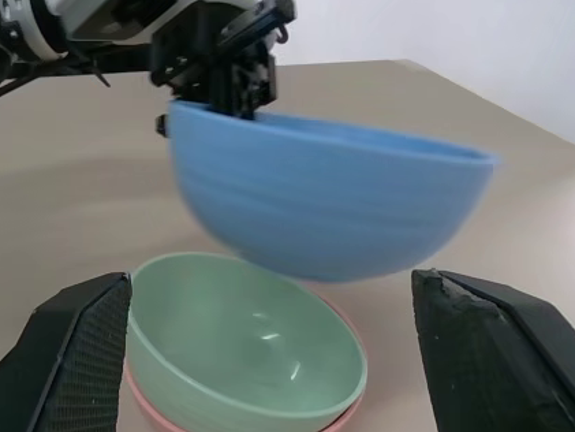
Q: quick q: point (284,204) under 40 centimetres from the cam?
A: Yep
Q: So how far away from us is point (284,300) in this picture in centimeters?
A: The camera is 33.6 centimetres from point (284,300).
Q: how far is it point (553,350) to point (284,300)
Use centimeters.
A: Just about 27.2 centimetres.
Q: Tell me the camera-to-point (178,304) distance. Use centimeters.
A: Point (178,304) sits about 31.6 centimetres away.
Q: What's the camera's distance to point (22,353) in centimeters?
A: Approximately 6.6 centimetres.
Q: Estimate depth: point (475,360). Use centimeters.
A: Estimated at 7.7 centimetres.
